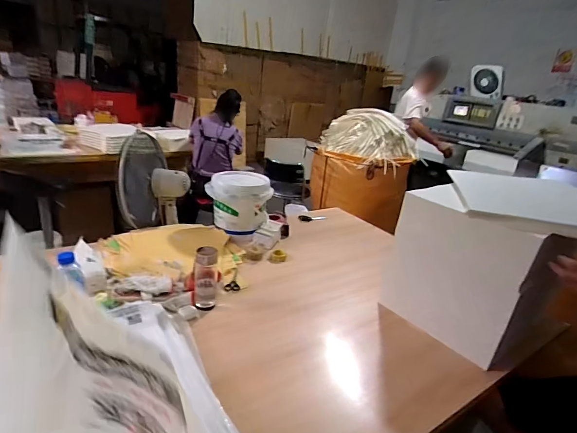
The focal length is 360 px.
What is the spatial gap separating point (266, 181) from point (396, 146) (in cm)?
139.6

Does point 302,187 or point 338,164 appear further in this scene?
point 302,187

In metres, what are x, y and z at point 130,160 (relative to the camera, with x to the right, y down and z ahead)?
(-0.680, -0.241, 1.551)

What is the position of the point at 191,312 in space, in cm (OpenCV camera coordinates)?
(-28.2, 27.8, 105.0)

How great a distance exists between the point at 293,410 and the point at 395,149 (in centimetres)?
206.4

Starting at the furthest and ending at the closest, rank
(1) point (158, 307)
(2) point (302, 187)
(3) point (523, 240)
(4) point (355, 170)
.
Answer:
(2) point (302, 187), (4) point (355, 170), (1) point (158, 307), (3) point (523, 240)

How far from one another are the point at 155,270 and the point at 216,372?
0.409 metres

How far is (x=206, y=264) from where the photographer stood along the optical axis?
40.95 inches

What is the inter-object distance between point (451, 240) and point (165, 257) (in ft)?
3.094

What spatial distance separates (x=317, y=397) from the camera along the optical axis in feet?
3.072

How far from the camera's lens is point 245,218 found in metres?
1.464

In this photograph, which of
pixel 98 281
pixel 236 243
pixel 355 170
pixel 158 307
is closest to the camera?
pixel 158 307

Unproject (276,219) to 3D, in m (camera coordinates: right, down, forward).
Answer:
(-0.057, 0.014, 1.653)

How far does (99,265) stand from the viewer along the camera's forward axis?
43.40 inches

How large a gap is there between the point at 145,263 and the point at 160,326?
1.241 feet

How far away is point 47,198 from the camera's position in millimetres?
2169

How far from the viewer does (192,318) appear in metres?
1.046

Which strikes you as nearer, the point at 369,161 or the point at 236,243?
the point at 236,243

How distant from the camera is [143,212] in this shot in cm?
154.9

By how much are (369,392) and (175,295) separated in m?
0.605

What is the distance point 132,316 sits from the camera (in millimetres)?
917

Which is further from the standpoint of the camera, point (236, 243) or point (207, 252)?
point (236, 243)

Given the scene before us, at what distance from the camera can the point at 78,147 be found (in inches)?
98.74
